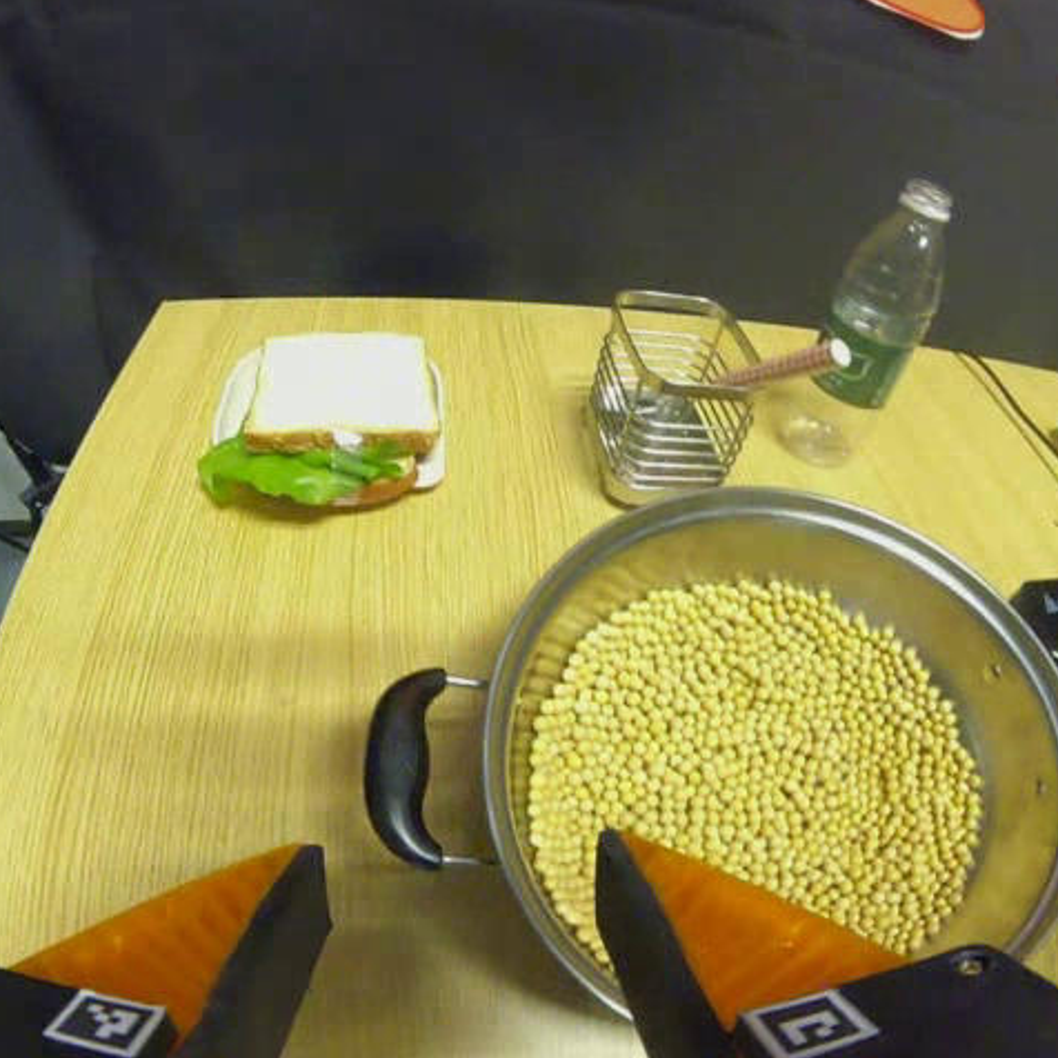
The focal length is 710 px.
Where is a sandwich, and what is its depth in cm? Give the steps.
Pixel: (336, 434)
Opposite edges: (243, 420), (441, 420)
Size in the image = 441 − 243 = 198 px
Physical size ≈ 10.3 cm
Distance from the camera = focal length × physical size / size in the image = 710 × 10.3 / 198 = 36.9 cm
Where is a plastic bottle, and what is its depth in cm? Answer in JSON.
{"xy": [890, 290], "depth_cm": 33.0}
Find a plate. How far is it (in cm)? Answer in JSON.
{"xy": [425, 478], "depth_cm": 38.3}
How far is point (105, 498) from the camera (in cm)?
36.8
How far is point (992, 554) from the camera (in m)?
0.378
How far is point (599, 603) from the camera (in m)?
0.298
